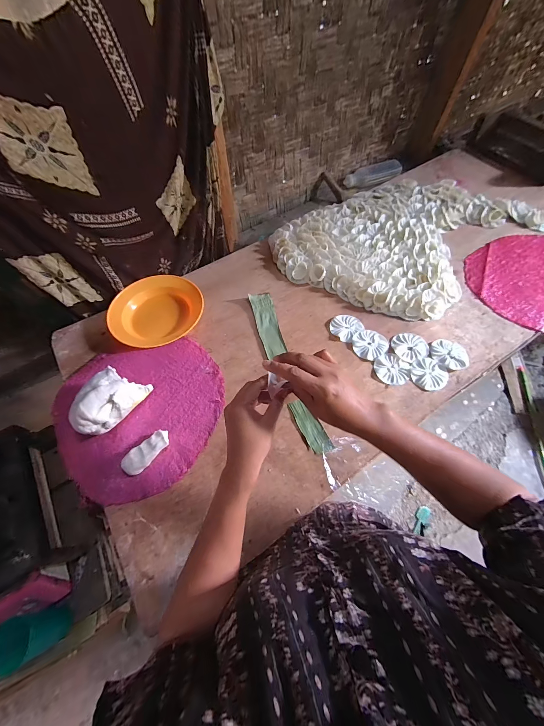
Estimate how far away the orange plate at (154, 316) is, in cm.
68.5
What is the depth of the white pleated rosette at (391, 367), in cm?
62.0
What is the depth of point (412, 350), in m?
0.641
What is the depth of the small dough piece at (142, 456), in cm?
51.8
